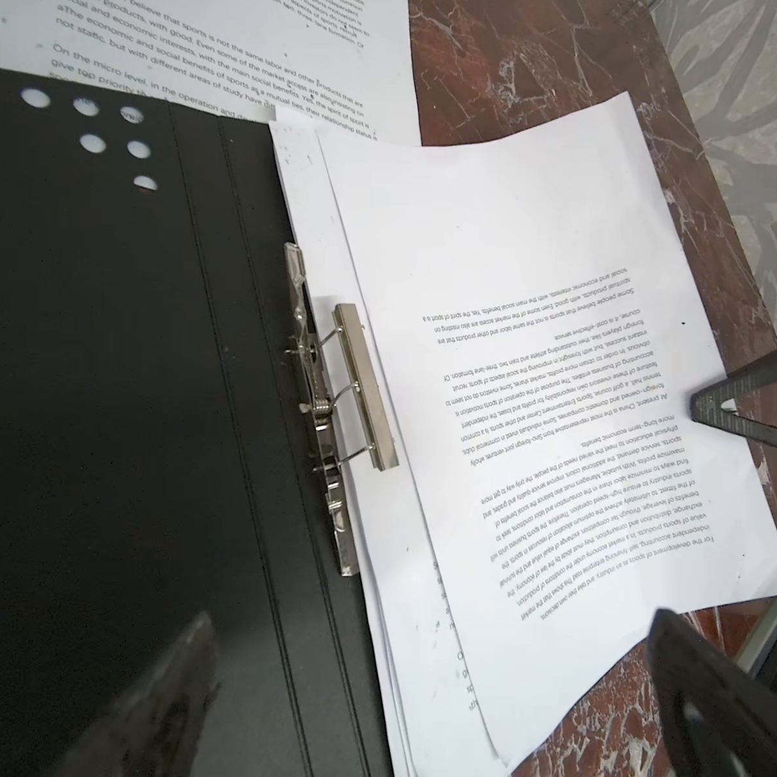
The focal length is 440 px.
The steel spine clip @ (355, 390) is positioned to the gripper's left.
To point right at the open folder @ (12, 337), I need to shift 0.13 m to the left and 0.04 m up.
Depth-wise, along the approach, the open folder @ (12, 337) lies in front of the fingers by 0.07 m.
The fingertips would draw even with the steel spine clip @ (355, 390) after a forward move of 0.10 m.
